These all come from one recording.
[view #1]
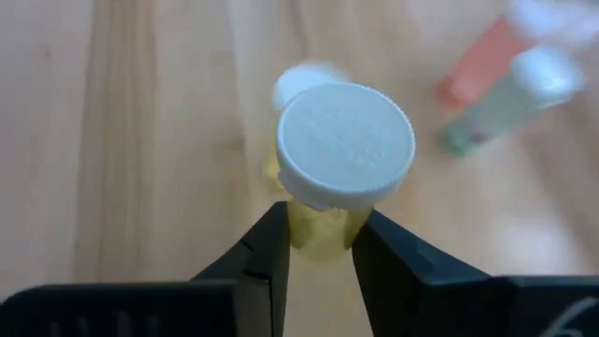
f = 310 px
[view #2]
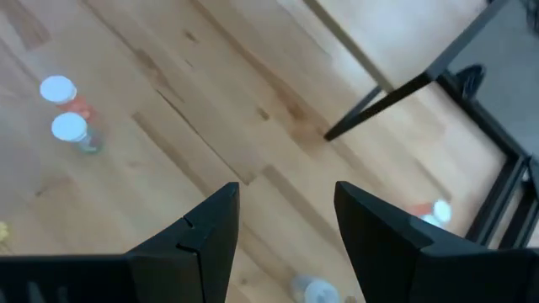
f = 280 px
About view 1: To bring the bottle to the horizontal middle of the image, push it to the left.
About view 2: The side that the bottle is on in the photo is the left.
